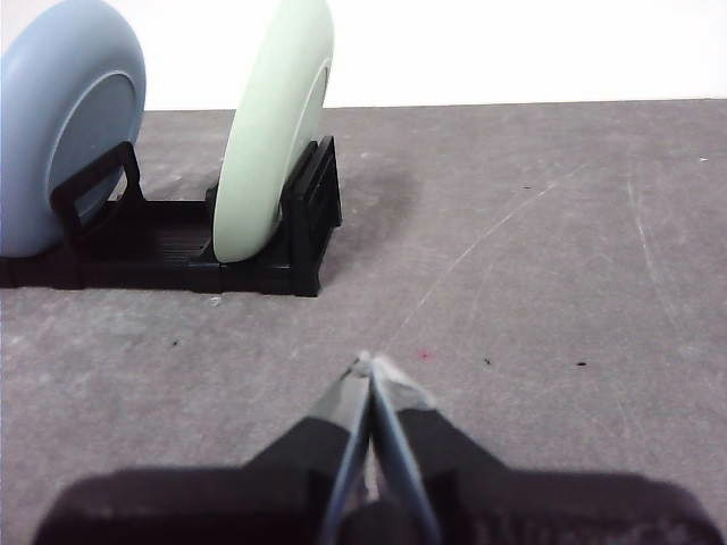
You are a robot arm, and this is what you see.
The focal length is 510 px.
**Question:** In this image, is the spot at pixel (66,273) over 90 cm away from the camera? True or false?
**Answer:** false

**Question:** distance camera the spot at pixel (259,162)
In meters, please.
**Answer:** roughly 0.281 m

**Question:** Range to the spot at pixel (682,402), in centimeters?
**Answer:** roughly 26.9 cm

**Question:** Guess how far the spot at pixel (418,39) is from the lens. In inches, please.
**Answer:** roughly 27.0 in

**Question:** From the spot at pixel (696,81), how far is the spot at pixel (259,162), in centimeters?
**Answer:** roughly 65.3 cm

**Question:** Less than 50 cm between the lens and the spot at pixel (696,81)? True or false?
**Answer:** false

